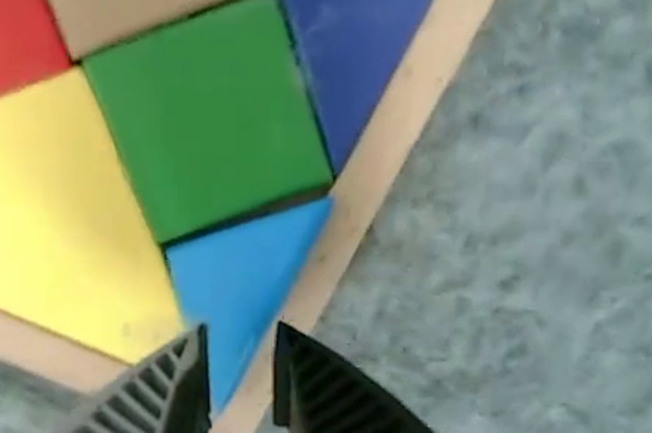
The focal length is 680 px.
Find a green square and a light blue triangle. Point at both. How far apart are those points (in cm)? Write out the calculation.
Green square: at (207, 111), depth ≈ 12.0 cm
Light blue triangle: at (243, 276), depth ≈ 13.0 cm
Gap in the image plane ≈ 3.0 cm
Depth gap = 13.0 - 12.0 = 1.0 cm
Straight-line distance = √(gap in the image plane² + depth gap²) = √(3.0² + 1.0²) = 3.2 cm
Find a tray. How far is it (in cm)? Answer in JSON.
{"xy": [397, 148], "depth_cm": 12.3}
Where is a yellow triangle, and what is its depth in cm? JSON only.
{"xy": [2, 215], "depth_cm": 12.7}
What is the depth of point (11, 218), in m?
0.13
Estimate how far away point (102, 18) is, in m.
0.12
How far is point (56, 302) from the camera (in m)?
0.13
